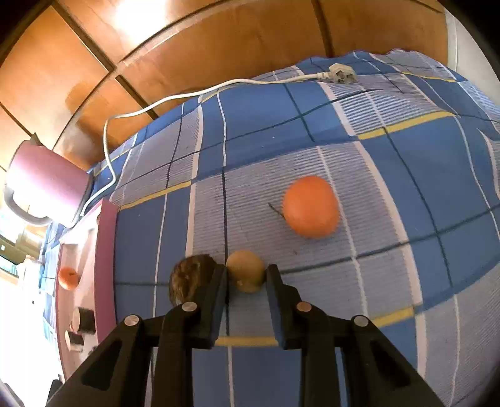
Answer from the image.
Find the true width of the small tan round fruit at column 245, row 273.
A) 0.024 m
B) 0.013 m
A
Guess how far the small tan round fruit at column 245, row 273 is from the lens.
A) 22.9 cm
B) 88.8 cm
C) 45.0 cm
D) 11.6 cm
D
